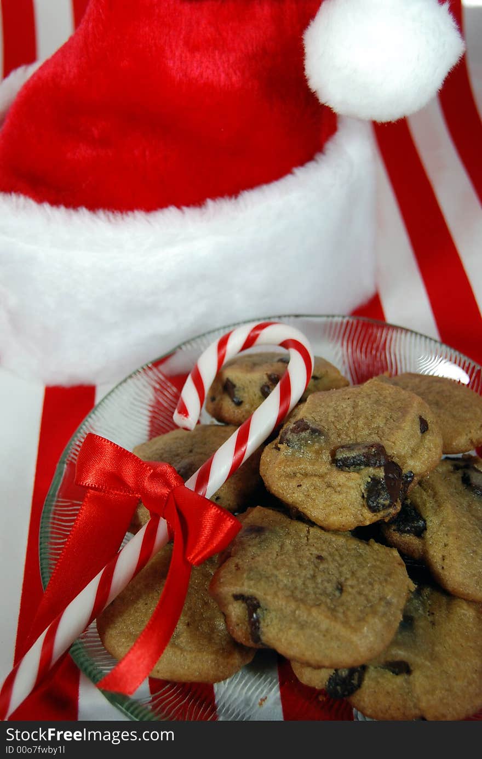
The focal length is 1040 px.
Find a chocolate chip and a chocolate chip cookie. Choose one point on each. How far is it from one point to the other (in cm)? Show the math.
Chocolate chip: pixel (359, 456), depth ≈ 32.4 cm
Chocolate chip cookie: pixel (310, 591), depth ≈ 31.1 cm
Difference in the image plane ≈ 4.3 cm
Depth difference = 32.4 - 31.1 = 1.3 cm
Distance = √(difference in the image plane² + depth difference²) = √(4.3² + 1.3²) = 4.5 cm
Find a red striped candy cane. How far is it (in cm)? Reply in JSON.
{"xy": [260, 414], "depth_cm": 35.0}
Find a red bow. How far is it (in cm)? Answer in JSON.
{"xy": [108, 534], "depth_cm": 34.5}
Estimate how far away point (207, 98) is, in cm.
36.4
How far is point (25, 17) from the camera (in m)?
0.518
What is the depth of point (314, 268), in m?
0.419
